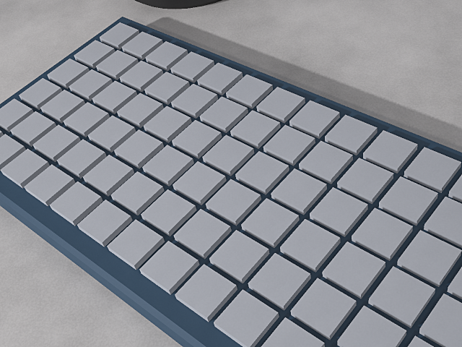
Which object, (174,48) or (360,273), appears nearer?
(360,273)

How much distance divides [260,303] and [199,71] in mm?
137

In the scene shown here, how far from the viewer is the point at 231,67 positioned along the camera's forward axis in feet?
1.01

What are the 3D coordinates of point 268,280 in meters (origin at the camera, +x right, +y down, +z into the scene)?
(0.013, 0.038, 0.217)

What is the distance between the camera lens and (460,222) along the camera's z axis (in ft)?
0.73

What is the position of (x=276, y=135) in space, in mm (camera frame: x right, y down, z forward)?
(20, -17, 266)

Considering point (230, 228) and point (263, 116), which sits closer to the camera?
point (230, 228)

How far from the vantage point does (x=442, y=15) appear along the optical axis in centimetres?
33.3

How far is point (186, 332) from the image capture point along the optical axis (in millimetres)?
212

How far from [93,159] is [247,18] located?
0.465 feet

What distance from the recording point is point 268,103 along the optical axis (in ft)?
0.92

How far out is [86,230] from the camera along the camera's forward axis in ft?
0.81

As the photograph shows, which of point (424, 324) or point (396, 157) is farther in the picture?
point (396, 157)

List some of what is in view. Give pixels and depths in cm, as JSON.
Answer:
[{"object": "keyboard", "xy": [235, 199], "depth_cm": 24.5}]

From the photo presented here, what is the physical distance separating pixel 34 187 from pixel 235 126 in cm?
9.3

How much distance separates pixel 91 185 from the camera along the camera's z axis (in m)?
0.27

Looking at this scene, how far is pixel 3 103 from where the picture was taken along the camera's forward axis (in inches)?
12.51
